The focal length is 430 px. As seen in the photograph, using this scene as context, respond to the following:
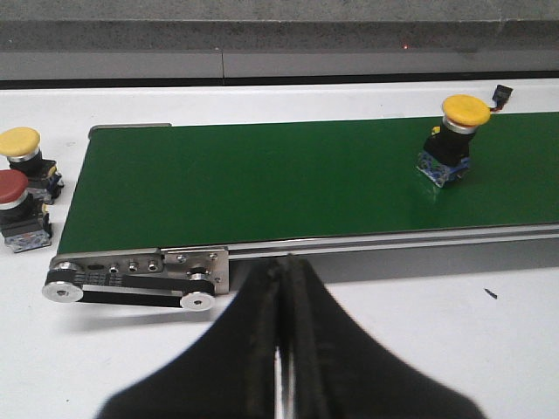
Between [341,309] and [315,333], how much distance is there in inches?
0.46

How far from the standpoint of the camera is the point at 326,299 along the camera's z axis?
8.9 centimetres

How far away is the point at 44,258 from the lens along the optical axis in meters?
0.401

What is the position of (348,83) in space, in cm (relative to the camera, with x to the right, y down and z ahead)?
(10.0, -15.7, 63.1)

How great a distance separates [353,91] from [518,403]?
1.383 ft

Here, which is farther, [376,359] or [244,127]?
[244,127]

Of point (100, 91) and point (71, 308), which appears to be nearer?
point (71, 308)

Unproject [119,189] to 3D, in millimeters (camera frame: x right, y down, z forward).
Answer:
(-139, 0, 371)

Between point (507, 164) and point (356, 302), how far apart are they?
0.197m

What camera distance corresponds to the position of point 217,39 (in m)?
0.549

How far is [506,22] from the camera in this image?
0.573m

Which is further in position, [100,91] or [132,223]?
[100,91]

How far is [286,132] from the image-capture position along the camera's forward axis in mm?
433

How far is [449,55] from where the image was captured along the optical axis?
2.019 ft

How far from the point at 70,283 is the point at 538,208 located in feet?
1.262

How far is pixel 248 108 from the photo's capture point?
57.2 cm

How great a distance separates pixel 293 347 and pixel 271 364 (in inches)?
0.46

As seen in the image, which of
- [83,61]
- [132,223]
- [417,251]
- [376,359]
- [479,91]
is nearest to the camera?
[376,359]

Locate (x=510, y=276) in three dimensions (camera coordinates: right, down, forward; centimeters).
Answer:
(22.0, 8.2, 41.2)

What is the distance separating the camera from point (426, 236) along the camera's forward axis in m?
0.358

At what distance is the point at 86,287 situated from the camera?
0.315 m

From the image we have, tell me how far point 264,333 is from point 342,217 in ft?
0.946

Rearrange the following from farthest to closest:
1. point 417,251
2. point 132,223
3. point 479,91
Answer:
point 479,91 > point 417,251 > point 132,223
